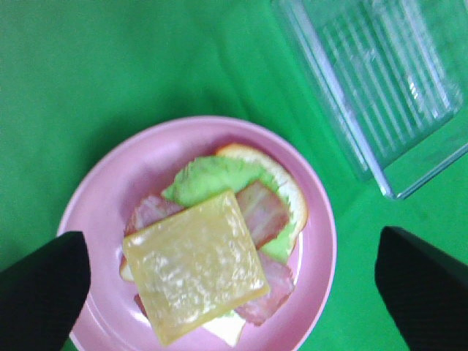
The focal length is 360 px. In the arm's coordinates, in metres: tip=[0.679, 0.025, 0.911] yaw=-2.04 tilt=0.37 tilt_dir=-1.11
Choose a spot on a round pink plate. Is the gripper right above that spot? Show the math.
Round pink plate: pixel (143, 164)
Where the gripper would land: (183, 188)
Gap right in the image ≈ -0.027 m
Gap up in the image ≈ 0.016 m
Image right, in the arm's axes = (cos(yaw), sin(yaw)) = (cos(-2.04), sin(-2.04)) = (-0.452, -0.892)
Image up, in the arm's axes = (-sin(yaw), cos(yaw)) = (0.892, -0.452)
Move = gap right · image right + gap up · image up = -0.027 · (-0.452, -0.892) + 0.016 · (0.892, -0.452) = (0.026, 0.017) m
New position = tip + move = (0.679, 0.025) + (0.026, 0.017) = (0.705, 0.042) m
Length of the move = √(0.026² + 0.017²) = 0.031 m
Lined up (within 0.02 m)? 0.031 ≥ 0.02, so no
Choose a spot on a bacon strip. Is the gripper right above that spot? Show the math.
Bacon strip: pixel (260, 308)
Where the gripper would land: (183, 188)
Gap right in the image ≈ 0.060 m
Gap up in the image ≈ -0.091 m
Image right, in the arm's axes = (cos(yaw), sin(yaw)) = (cos(-2.04), sin(-2.04)) = (-0.452, -0.892)
Image up, in the arm's axes = (-sin(yaw), cos(yaw)) = (0.892, -0.452)
Move = gap right · image right + gap up · image up = 0.060 · (-0.452, -0.892) + (-0.091) · (0.892, -0.452) = (-0.108, -0.012) m
New position = tip + move = (0.679, 0.025) + (-0.108, -0.012) = (0.571, 0.013) m
Length of the move = √((-0.108)² + (-0.012)²) = 0.109 m
Lined up (within 0.02 m)? 0.109 ≥ 0.02, so no
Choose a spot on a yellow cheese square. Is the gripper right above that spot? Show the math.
Yellow cheese square: pixel (194, 262)
Where the gripper would land: (183, 188)
Gap right in the image ≈ 0.008 m
Gap up in the image ≈ -0.053 m
Image right, in the arm's axes = (cos(yaw), sin(yaw)) = (cos(-2.04), sin(-2.04)) = (-0.452, -0.892)
Image up, in the arm's axes = (-sin(yaw), cos(yaw)) = (0.892, -0.452)
Move = gap right · image right + gap up · image up = 0.008 · (-0.452, -0.892) + (-0.053) · (0.892, -0.452) = (-0.051, 0.017) m
New position = tip + move = (0.679, 0.025) + (-0.051, 0.017) = (0.628, 0.042) m
Length of the move = √((-0.051)² + 0.017²) = 0.054 m
Lined up (within 0.02 m)? 0.054 ≥ 0.02, so no
